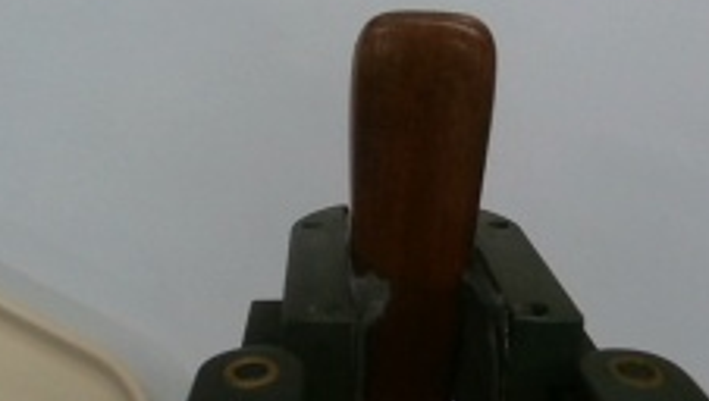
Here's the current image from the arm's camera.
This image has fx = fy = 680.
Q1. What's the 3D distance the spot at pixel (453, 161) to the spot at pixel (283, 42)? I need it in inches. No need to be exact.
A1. 7 in.

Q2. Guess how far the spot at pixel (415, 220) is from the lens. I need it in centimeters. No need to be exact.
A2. 8 cm.

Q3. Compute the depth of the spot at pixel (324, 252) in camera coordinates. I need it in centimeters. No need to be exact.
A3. 9 cm.

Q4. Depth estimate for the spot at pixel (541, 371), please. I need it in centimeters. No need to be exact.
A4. 8 cm.

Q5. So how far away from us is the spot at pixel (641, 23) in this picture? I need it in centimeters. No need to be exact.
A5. 27 cm.

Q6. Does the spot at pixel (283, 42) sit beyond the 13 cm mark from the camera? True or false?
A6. True.

